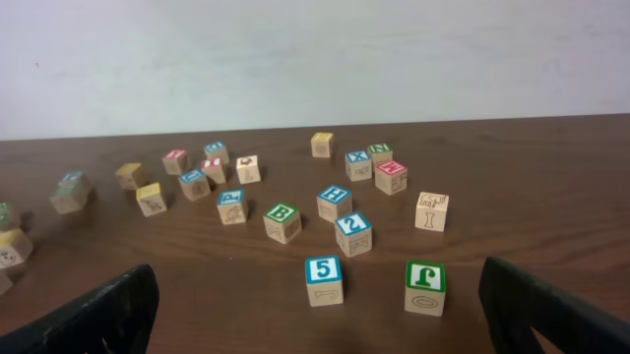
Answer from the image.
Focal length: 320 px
Q: With respect to the small cube at (431, 206), does a leftward slide of the gripper in the camera image move it toward it or away from it?
A: away from it
Q: Suppose a robot must pull the block at (425, 286), not push it, so it lines up with the image centre. Which side of the block at (425, 286) should the gripper hold, left or right?
A: left
Q: Pushing the small cube at (431, 206) leftward: does that bring it nearer the image centre?
A: yes
Q: Which vertical rule-of-thirds line is the block at (425, 286) nearer to: left or right?
A: right
